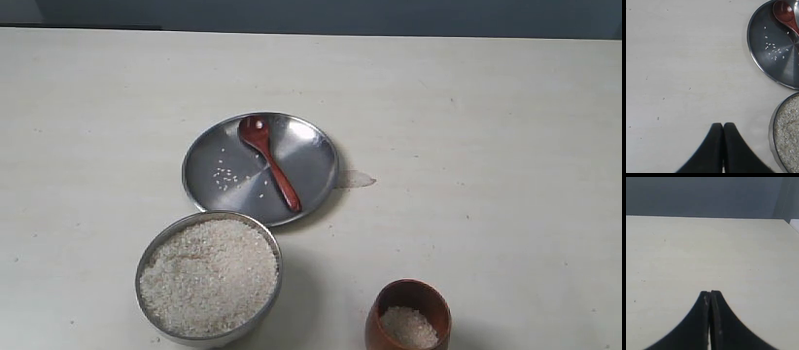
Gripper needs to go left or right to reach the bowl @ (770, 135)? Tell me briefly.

Right.

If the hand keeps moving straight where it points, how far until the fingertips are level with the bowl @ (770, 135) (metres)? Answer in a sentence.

That'd be 0.146 meters.

